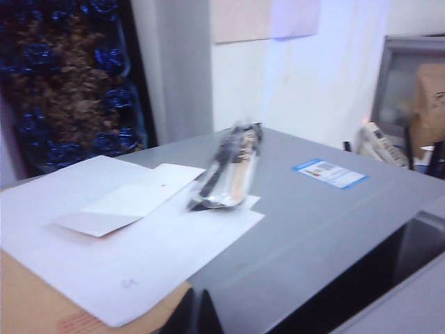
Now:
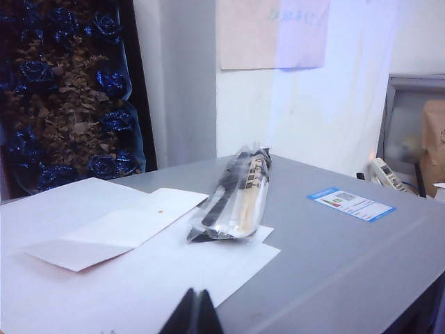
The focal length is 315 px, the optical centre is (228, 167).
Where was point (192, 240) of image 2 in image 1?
[191, 209]
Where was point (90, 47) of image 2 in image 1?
[87, 25]
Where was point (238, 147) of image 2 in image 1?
[233, 120]
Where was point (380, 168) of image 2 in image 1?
[372, 133]
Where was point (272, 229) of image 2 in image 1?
[258, 198]
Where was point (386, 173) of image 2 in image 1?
[378, 137]
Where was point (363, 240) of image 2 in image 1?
[335, 205]
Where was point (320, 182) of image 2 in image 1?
[306, 154]
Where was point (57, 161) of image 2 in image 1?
[64, 138]
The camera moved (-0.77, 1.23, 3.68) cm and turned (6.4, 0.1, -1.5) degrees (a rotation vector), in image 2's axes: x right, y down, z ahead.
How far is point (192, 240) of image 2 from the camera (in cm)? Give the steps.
Same point in image 1: (191, 209)
Lens distortion: small
Corrected for the turn = (191, 209) rotated by (-6.4, -0.1, 1.5) degrees = (188, 244)
Disparity in x = 188 - 192 = -4 px, too small to triangulate
Estimated depth ~ 21.9 cm
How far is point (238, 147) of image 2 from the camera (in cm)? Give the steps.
Same point in image 1: (233, 120)
Lens distortion: small
Corrected for the turn = (233, 120) rotated by (-6.4, -0.1, 1.5) degrees = (233, 156)
Disparity in y = 156 - 147 = 9 px, too small to triangulate
Estimated depth ~ 59.9 cm
